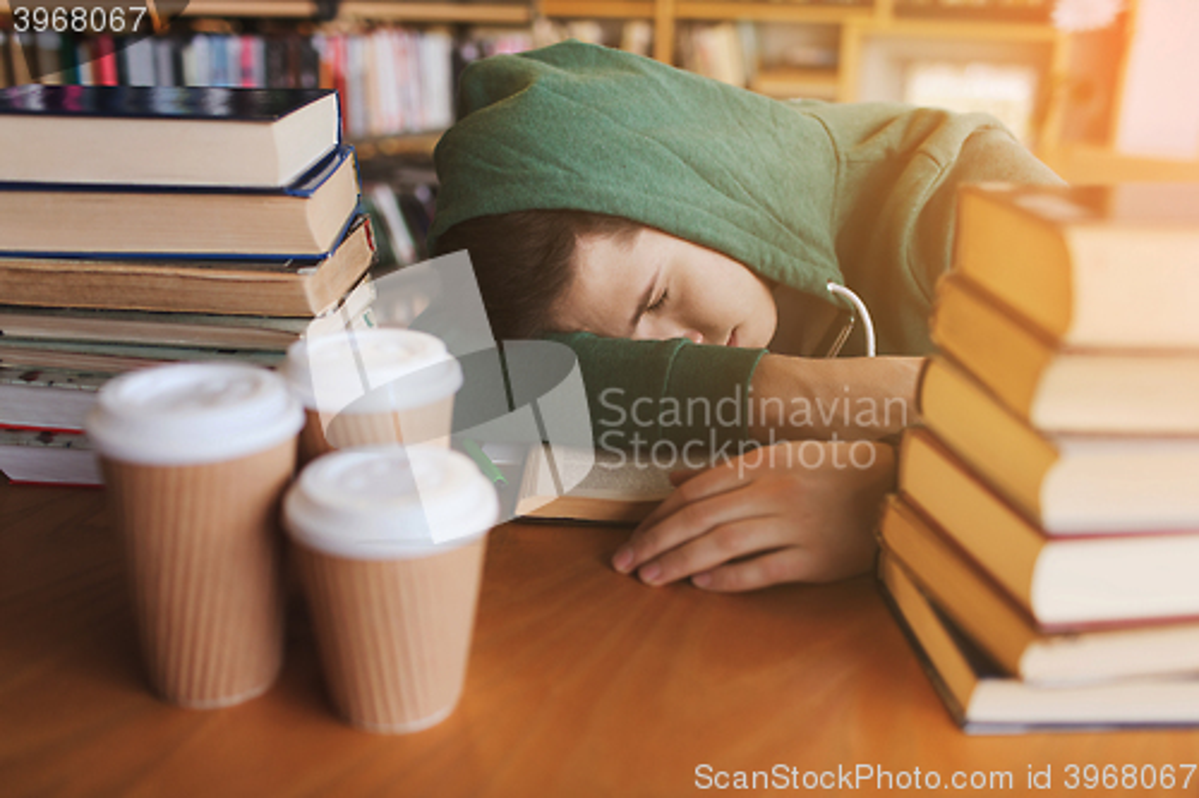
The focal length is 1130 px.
Judging from the image, how far is the open book at pixel (591, 485) from the white plastic lid at pixel (193, 413)? Measure in inches. Just the number.
9.8
what depth is the second paper coffee cup at pixel (202, 521) at
Measure in inches. Just the number.
18.5
Tell me how far it is between the green hooded sweatshirt at pixel (718, 195) and the second paper coffee cup at pixel (202, 521). Measure in inches. Just the number.
21.0
